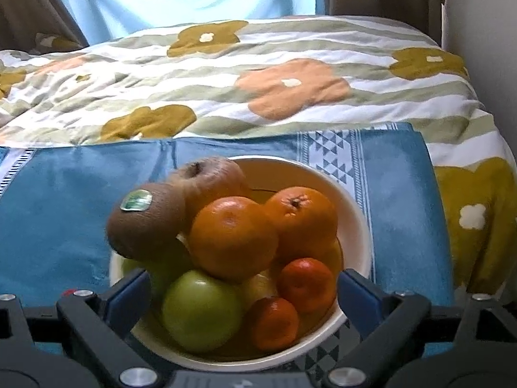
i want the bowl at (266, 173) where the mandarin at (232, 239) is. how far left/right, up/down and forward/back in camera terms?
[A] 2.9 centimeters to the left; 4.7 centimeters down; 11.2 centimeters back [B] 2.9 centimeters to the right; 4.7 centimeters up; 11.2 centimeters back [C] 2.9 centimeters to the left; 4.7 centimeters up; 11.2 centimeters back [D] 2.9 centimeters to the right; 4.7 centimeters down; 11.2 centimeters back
[A]
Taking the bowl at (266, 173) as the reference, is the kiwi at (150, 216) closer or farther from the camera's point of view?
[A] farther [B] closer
[B]
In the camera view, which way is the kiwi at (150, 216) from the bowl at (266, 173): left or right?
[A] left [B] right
[A]
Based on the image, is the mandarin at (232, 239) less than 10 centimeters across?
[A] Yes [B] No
[A]
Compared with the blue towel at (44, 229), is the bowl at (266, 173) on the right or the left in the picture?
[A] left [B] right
[B]
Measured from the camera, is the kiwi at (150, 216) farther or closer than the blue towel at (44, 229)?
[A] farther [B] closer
[B]
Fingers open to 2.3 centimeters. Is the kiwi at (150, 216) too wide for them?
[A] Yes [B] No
[A]
